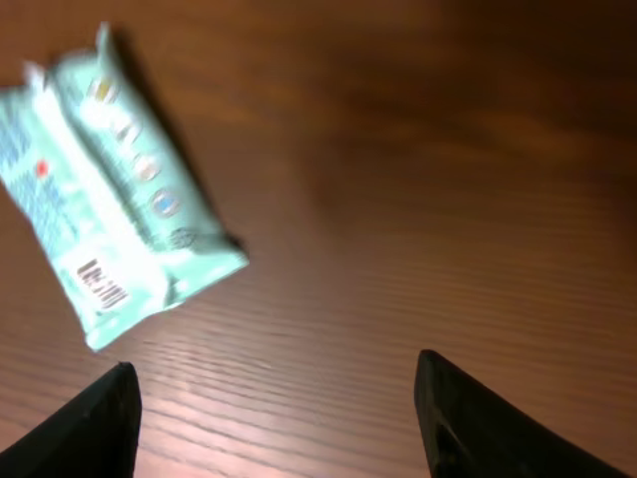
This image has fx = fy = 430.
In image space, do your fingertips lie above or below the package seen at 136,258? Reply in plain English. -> The fingertips appear below the package seen at 136,258 in the frame.
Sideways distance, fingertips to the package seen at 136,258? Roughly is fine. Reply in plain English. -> 0.06 m to the left to line up with the package seen at 136,258.
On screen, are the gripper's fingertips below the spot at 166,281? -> Yes.
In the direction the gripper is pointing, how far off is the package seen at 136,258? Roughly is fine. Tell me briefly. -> 0.10 m or so.
